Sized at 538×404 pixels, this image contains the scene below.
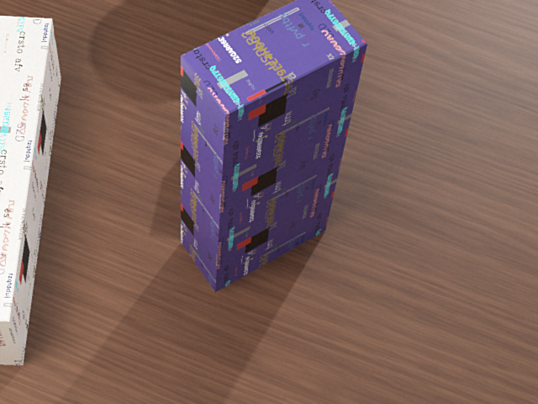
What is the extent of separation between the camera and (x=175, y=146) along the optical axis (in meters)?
0.776

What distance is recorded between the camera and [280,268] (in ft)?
2.414

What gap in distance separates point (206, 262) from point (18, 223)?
4.55 inches

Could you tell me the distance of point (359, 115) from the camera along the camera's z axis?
2.619ft

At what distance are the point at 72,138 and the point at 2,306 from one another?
0.550 ft

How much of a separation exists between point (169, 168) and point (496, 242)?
21.8 cm

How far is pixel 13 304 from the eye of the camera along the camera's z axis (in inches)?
25.55

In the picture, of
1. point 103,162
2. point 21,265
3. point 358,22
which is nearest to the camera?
point 21,265

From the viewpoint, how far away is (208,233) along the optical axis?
67.6 centimetres

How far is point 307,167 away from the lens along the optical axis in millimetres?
657

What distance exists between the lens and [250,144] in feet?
1.949

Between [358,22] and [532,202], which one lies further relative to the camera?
[358,22]

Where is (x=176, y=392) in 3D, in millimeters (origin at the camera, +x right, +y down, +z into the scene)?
(-55, 113, 691)

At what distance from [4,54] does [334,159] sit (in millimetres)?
219

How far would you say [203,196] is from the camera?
650mm

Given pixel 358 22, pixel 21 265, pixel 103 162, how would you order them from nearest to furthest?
1. pixel 21 265
2. pixel 103 162
3. pixel 358 22

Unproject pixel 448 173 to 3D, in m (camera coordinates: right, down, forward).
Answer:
(0.120, -0.019, 0.779)

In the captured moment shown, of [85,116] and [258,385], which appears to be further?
[85,116]

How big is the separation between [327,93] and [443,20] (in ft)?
0.899

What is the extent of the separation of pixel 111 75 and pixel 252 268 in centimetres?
17.7

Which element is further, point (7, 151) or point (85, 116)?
point (85, 116)

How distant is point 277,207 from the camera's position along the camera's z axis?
677 millimetres

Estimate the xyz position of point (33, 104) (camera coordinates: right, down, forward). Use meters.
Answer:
(-0.143, -0.059, 0.707)
